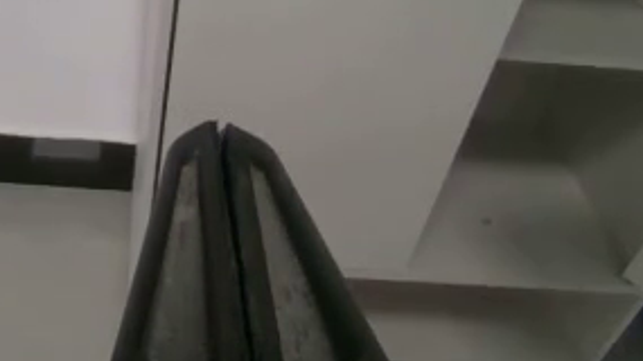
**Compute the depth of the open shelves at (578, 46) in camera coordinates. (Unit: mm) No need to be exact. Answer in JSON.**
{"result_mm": 619}

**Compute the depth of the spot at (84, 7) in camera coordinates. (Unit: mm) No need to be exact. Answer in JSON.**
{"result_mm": 668}

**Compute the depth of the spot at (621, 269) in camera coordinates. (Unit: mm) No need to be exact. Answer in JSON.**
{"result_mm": 711}

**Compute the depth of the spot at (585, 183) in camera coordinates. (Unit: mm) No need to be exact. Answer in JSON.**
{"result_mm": 779}

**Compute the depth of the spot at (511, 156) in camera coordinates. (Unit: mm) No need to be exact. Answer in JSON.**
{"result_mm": 807}

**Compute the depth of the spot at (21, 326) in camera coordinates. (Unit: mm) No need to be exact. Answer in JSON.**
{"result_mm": 632}

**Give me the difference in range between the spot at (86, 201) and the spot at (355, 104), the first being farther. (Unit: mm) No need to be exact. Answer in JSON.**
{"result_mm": 224}

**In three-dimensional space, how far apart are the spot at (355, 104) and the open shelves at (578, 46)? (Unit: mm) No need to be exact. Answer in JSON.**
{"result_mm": 204}

